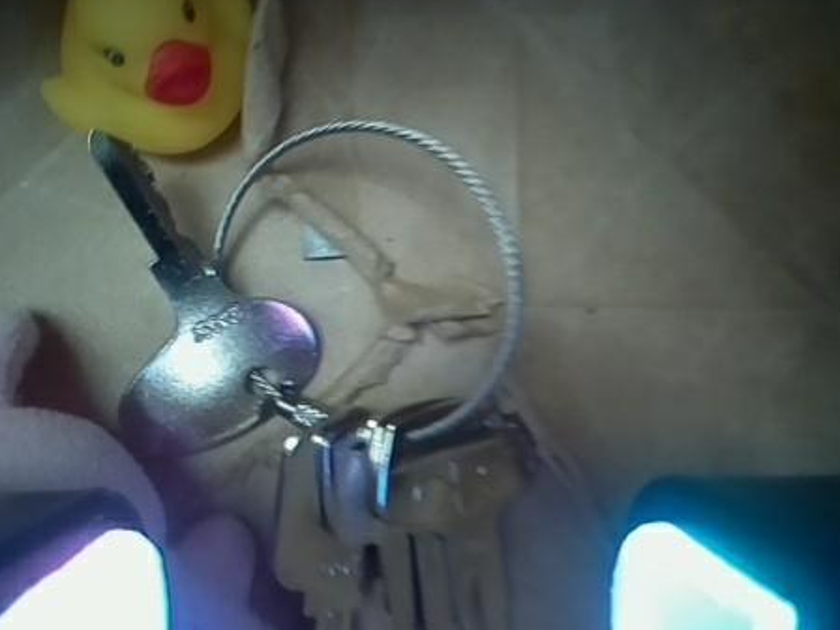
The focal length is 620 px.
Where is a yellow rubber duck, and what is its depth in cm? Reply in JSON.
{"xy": [154, 40], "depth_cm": 8.6}
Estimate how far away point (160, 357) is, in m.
0.102
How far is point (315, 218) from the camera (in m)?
0.106
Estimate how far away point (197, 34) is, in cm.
8.9
